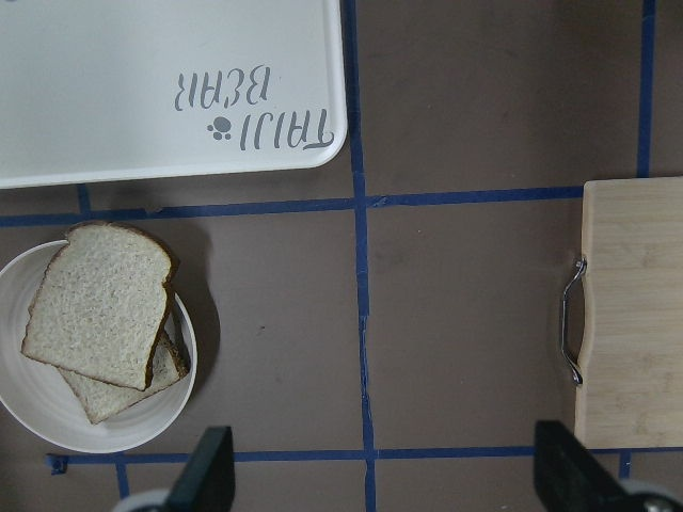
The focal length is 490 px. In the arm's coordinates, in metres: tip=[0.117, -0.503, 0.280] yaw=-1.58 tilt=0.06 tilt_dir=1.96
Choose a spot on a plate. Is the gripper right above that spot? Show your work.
Plate: pixel (44, 416)
Going straight down, the gripper lands at: (376, 283)
Offset right in the image ~ -0.314 m
Offset up in the image ~ -0.123 m
Image right, in the arm's axes = (cos(yaw), sin(yaw)) = (cos(-1.58), sin(-1.58)) = (-0.009, -1.000)
Image up, in the arm's axes = (-sin(yaw), cos(yaw)) = (1.000, -0.009)
Move = offset right * image right + offset up * image up = -0.314 * (-0.009, -1.000) + (-0.123) * (1.000, -0.009) = (-0.120, 0.315) m
Goal = tip + move = (0.117, -0.503) + (-0.120, 0.315) = (-0.003, -0.188) m
Length of the move = sqrt((-0.120)**2 + 0.315**2) = 0.337 m
Lined up (within 0.02 m)? 0.337 >= 0.02, so no
